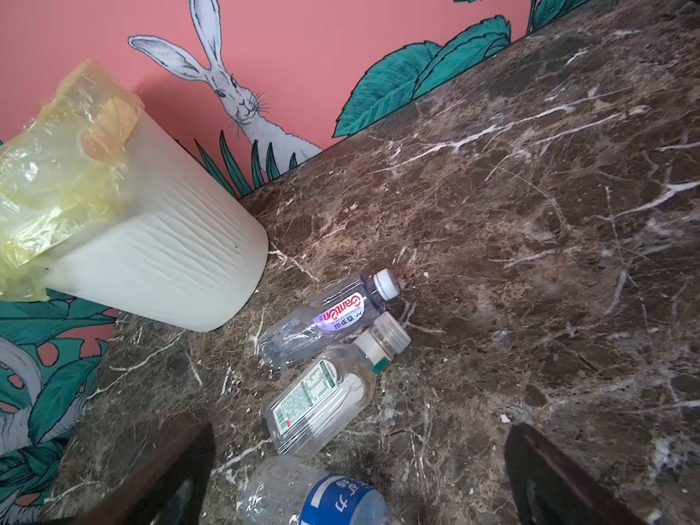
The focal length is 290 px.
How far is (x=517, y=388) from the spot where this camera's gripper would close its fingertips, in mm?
220

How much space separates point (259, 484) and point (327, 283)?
229 millimetres

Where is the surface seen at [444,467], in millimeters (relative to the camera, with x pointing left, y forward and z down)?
(-83, 251, 169)

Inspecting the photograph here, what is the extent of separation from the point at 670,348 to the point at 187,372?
592 mm

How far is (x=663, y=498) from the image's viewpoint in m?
0.182

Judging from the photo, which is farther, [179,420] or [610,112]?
[179,420]

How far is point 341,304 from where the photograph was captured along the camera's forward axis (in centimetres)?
32.5

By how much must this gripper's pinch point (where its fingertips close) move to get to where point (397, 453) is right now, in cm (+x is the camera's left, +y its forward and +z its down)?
(-4.4, 18.2, 11.7)

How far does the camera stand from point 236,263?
46.2 centimetres

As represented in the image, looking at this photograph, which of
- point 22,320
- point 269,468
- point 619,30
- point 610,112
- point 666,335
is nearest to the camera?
point 666,335

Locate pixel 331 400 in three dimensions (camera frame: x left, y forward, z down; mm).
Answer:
(17, 274, 122)

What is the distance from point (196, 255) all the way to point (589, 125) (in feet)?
1.664

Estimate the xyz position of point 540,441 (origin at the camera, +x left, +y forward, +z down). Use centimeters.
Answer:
(-5.0, 7.5, 4.4)

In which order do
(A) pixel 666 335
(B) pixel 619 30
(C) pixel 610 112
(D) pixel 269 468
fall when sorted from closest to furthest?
(A) pixel 666 335 < (D) pixel 269 468 < (C) pixel 610 112 < (B) pixel 619 30

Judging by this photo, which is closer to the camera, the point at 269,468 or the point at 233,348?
the point at 269,468

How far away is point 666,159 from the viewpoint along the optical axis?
0.274 metres

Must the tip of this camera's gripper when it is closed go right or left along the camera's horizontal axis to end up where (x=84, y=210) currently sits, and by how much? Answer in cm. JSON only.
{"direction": "left", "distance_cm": 26.4}

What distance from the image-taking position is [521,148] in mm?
362

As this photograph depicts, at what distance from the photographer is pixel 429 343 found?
308 mm

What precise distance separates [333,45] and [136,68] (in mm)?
333

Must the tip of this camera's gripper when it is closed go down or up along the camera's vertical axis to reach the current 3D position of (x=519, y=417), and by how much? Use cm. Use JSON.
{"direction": "down", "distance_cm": 6.9}

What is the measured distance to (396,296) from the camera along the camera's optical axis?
1.167 ft

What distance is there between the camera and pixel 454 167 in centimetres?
40.3

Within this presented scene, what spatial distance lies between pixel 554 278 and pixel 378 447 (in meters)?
0.230

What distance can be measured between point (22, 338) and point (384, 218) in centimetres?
76.4

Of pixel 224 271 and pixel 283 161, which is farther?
pixel 283 161

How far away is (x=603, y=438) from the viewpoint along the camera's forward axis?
0.209 m
